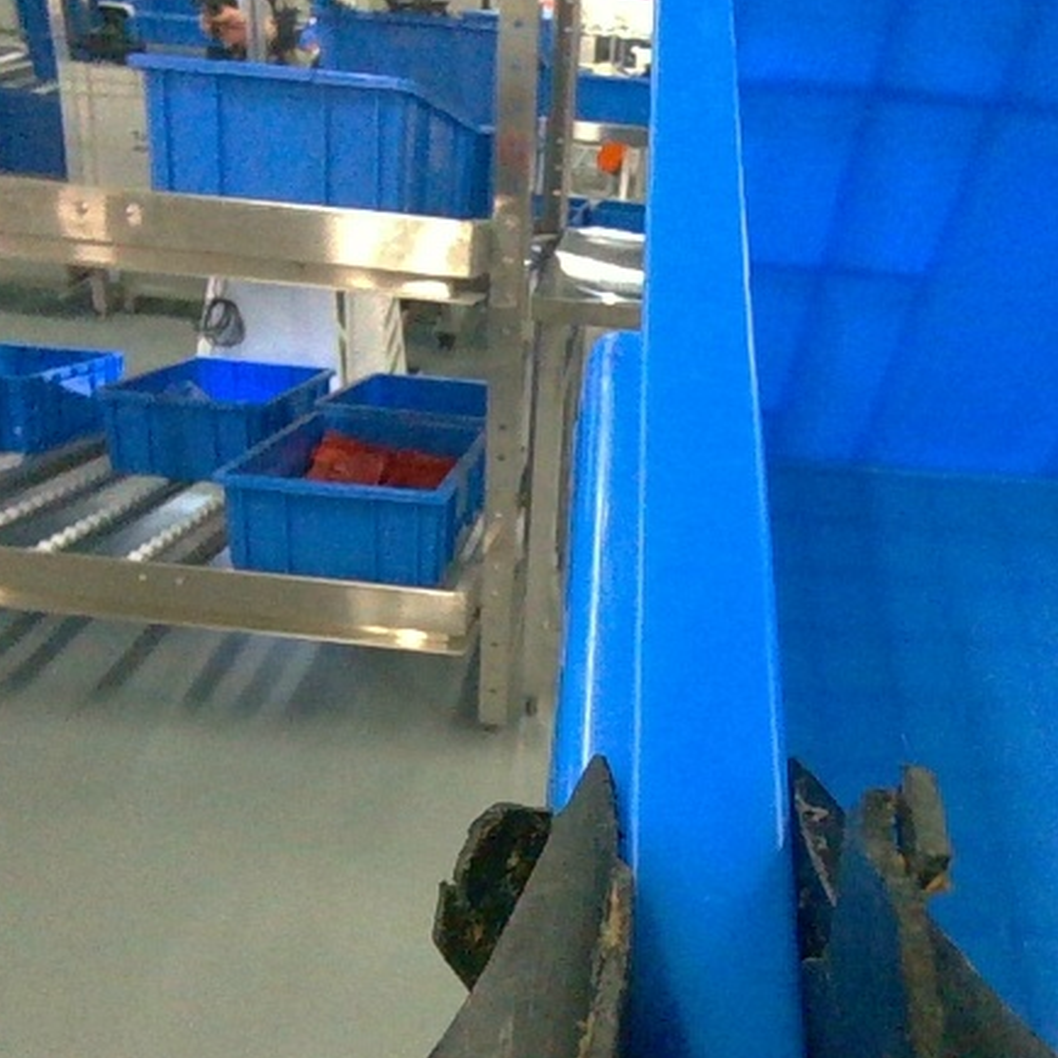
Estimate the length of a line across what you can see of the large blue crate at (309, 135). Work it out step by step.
Physical size: about 15.6 cm
Edges: (303, 203), (315, 72)
Size in the image = sqrt((315 - 303)^2 + (203 - 72)^2) = 132 px
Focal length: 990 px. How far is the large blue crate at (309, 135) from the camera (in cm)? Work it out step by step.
Distance = focal length * physical size / size in the image = 990 * 15.6 / 132 = 117.0 cm
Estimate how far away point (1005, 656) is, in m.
0.287
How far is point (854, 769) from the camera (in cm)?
26.1
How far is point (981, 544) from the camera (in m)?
0.308
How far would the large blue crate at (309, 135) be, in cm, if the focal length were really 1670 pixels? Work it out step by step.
Distance = focal length * physical size / size in the image = 1670 * 15.6 / 132 = 197.4 cm
